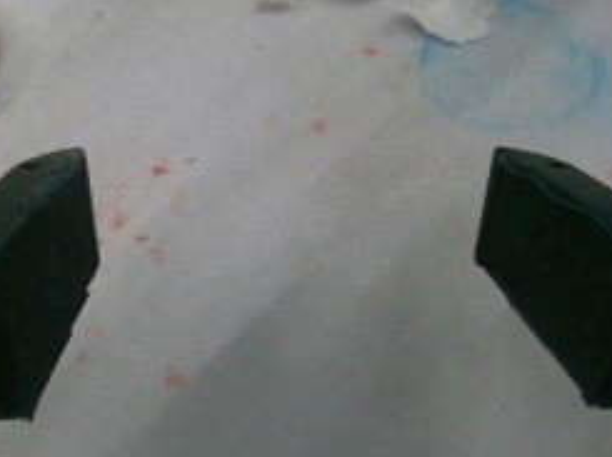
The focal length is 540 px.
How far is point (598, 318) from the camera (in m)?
0.074
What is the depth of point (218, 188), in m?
0.144
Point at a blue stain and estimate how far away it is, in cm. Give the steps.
Location: (518, 81)
Edge pixels: (441, 112), (581, 35)
Size in the image = sqrt((581 - 441)^2 + (112 - 35)^2) = 160 px
Physical size: about 4.4 cm
Distance = focal length * physical size / size in the image = 540 * 4.4 / 160 = 14.8 cm
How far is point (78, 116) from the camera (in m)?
0.168
